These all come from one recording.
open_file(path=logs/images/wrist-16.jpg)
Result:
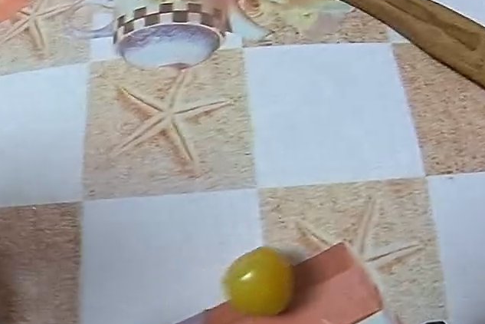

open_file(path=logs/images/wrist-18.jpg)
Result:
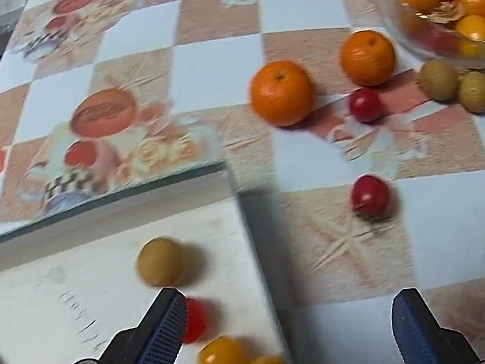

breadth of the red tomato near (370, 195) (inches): 0.9
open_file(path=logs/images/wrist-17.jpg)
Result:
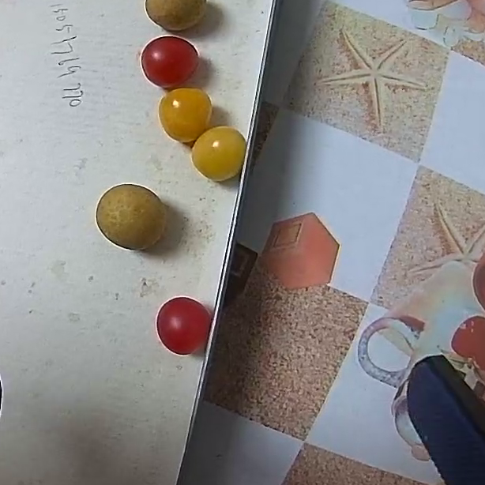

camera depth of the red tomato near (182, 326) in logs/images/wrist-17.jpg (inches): 7.1
